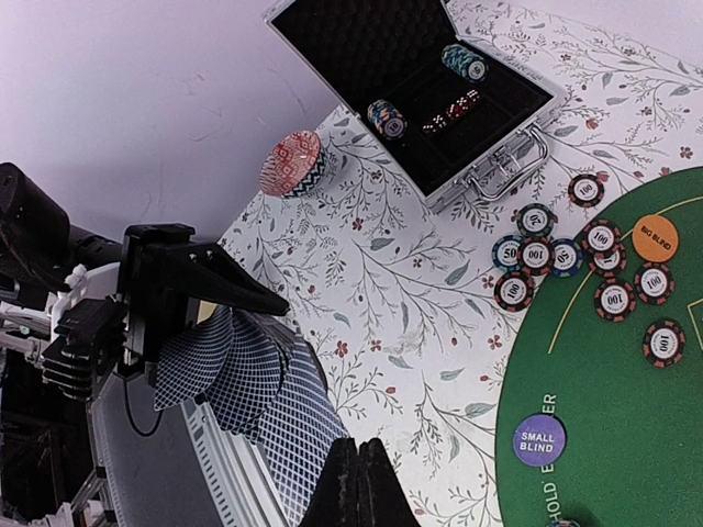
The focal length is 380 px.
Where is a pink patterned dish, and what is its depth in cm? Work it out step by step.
Position in the image: (293, 167)
Edges: (267, 194), (320, 141)
Size in the image = √((320 - 267)² + (194 - 141)²) = 75 px
Real size ≈ 11.1 cm
Depth = focal length · real size / size in the image = 380 · 11.1 / 75 = 56.2 cm
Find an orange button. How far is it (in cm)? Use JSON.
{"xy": [655, 235], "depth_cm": 27.3}
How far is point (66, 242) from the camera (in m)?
0.198
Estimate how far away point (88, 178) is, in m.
0.523
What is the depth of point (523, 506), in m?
0.258
